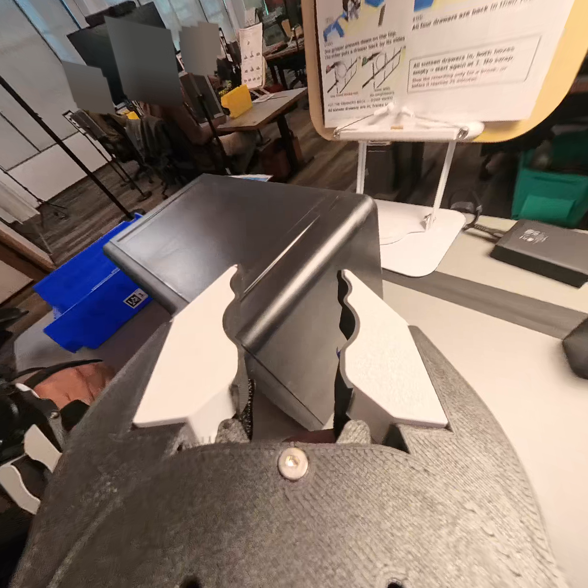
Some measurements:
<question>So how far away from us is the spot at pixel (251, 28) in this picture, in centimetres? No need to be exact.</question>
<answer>225 centimetres.</answer>
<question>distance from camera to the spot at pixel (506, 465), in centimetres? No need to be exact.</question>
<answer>5 centimetres.</answer>
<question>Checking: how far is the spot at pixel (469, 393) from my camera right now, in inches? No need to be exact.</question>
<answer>3 inches.</answer>
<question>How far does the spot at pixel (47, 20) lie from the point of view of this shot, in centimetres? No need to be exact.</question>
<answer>465 centimetres.</answer>
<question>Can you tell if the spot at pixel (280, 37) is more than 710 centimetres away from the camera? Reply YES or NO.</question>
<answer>NO.</answer>
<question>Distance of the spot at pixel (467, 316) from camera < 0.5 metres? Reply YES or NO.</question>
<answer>YES.</answer>
